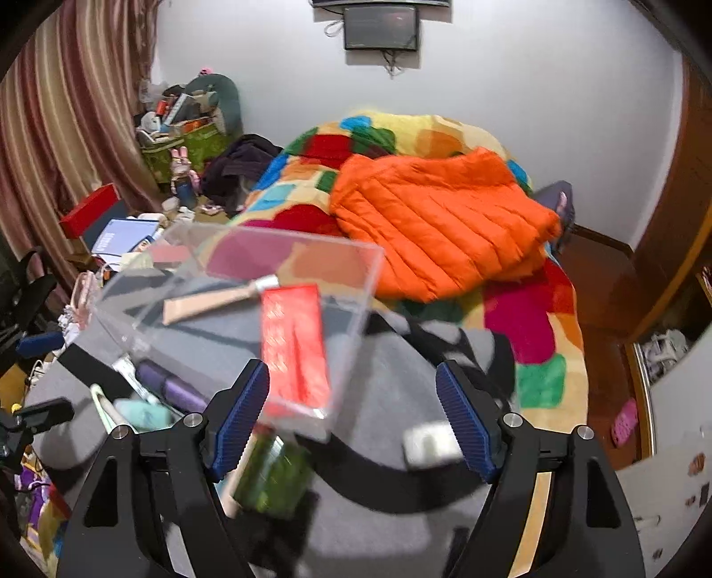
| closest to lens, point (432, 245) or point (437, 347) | point (437, 347) |
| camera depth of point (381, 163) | 22in |
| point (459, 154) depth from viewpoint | 27in |
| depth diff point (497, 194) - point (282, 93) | -34in |
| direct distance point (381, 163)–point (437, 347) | 19in |
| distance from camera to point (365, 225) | 19in |
